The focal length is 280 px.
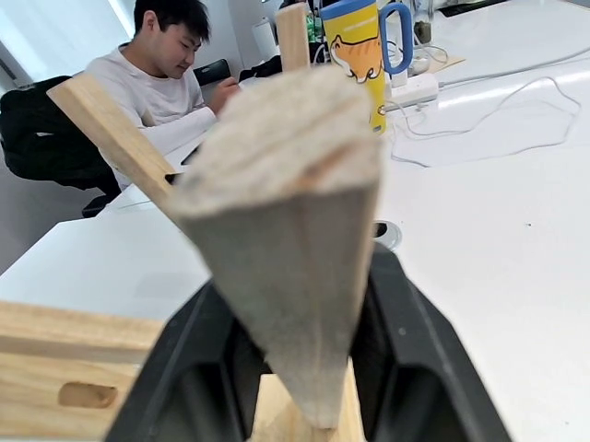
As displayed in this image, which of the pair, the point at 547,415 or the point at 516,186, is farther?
the point at 516,186

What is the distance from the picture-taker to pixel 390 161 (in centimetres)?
43.2

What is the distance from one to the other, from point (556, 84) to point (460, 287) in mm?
431

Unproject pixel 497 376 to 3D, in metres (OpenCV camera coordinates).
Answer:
(0.137, 0.098, 0.194)

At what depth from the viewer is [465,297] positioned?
0.787 ft

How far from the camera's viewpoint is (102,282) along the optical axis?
1.431ft

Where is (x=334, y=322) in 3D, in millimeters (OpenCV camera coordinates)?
(7, 18, 58)

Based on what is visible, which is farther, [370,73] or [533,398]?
[370,73]

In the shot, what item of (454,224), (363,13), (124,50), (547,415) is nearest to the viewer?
(547,415)

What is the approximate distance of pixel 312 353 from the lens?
6.6 centimetres

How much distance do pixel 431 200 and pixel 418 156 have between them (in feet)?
0.367

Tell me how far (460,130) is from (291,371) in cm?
48.0

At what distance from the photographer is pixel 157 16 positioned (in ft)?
2.658

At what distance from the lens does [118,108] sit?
0.145 meters

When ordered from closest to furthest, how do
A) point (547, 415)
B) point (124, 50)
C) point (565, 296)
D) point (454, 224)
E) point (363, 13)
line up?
point (547, 415) < point (565, 296) < point (454, 224) < point (363, 13) < point (124, 50)

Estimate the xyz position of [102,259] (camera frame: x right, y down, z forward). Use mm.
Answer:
(-342, 43, 488)

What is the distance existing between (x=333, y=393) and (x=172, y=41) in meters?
1.048

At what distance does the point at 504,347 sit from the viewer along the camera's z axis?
205 millimetres

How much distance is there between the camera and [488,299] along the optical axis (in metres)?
0.233

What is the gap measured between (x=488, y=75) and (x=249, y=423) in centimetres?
68.9

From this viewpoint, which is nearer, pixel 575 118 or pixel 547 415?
pixel 547 415

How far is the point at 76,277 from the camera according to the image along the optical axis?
1.543ft

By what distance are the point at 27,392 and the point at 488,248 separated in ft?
1.139
